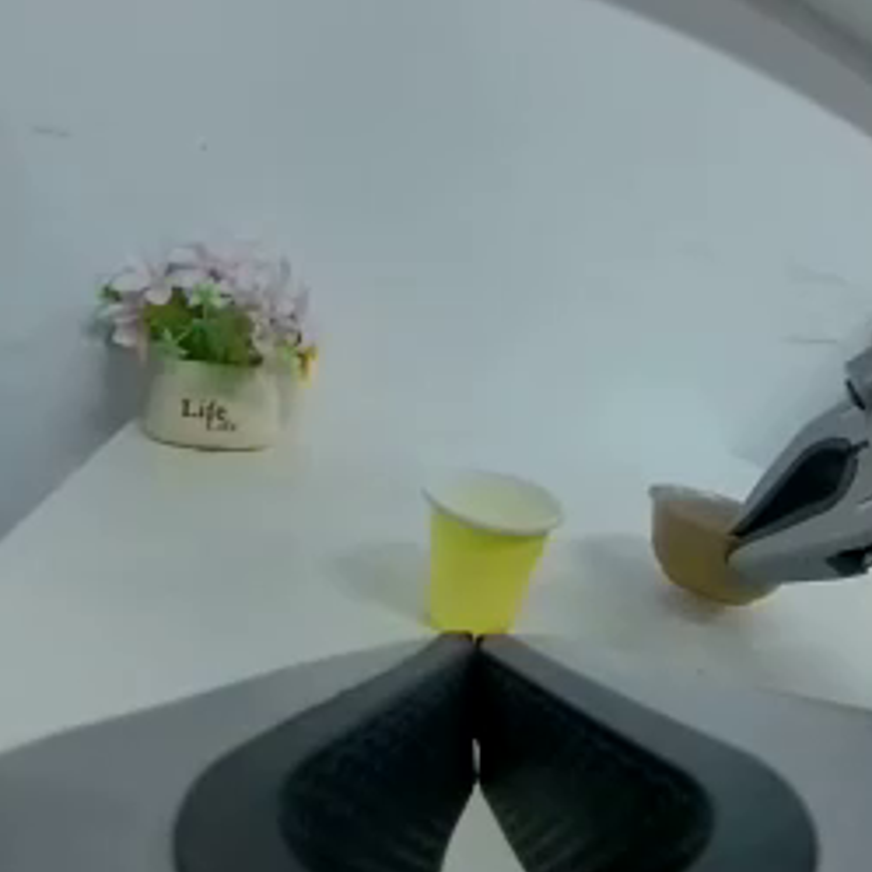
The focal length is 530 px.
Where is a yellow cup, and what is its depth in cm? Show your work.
Location: (488, 551)
Opposite edges: (428, 555), (541, 555)
Size in the image = 541 - 428 = 113 px
Physical size ≈ 5.7 cm
Distance = focal length · physical size / size in the image = 530 · 5.7 / 113 = 26.7 cm
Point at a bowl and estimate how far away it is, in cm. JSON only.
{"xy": [698, 544], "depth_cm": 29.5}
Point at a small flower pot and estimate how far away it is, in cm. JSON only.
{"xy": [211, 351], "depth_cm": 43.3}
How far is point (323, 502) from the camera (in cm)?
38.9
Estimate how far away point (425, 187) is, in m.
0.570
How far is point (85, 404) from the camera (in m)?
0.509
